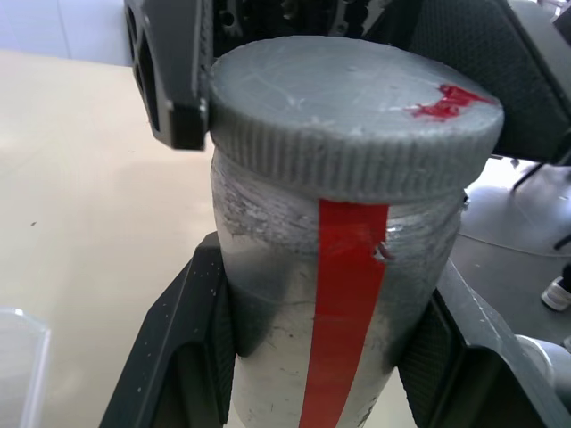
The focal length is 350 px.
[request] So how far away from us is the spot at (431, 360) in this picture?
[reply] 6.4 cm
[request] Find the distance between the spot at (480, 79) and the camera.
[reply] 6.1 cm
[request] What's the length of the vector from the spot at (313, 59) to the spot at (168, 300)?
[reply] 5.1 cm
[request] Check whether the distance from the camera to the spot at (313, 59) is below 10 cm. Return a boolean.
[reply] True
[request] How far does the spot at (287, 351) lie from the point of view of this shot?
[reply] 6.5 cm
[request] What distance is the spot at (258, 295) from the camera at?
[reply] 6.1 cm
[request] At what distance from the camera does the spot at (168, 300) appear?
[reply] 6.4 cm
